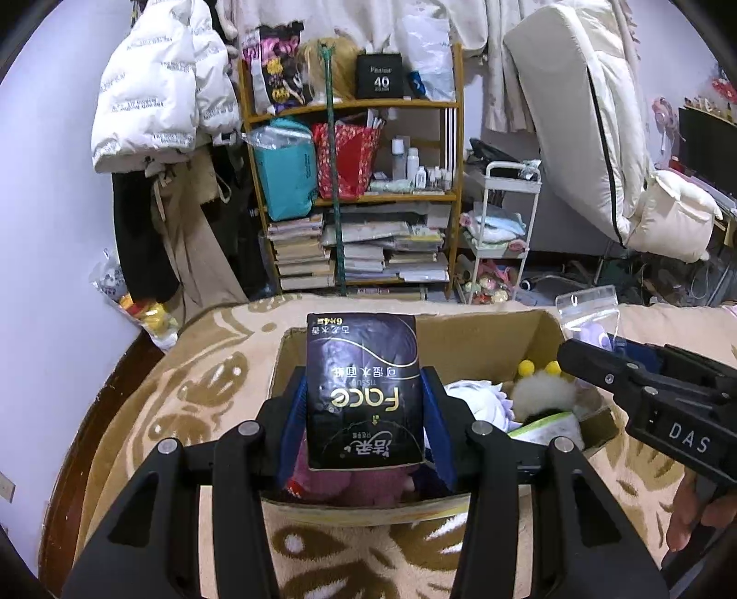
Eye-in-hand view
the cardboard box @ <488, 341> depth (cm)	25.5
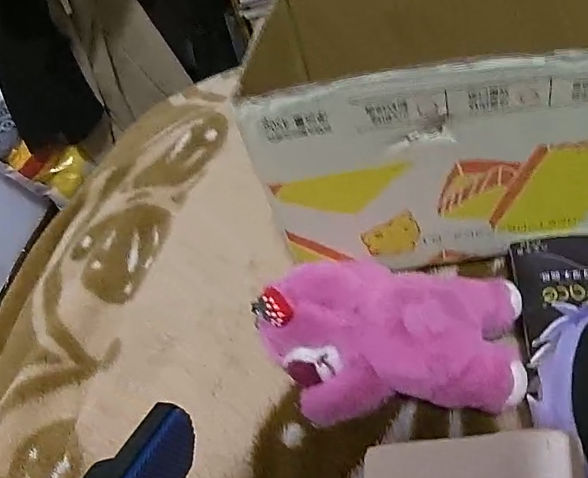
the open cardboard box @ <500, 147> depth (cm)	18.6
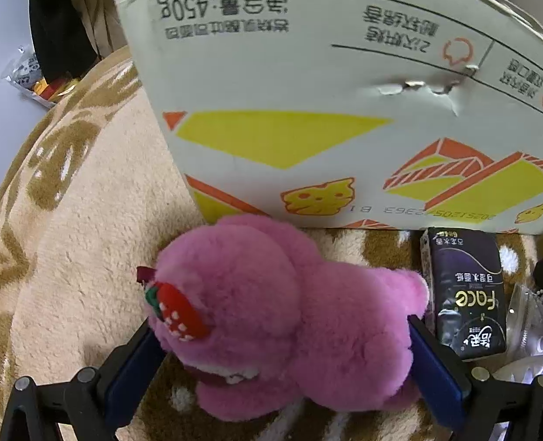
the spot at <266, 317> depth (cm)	7.4
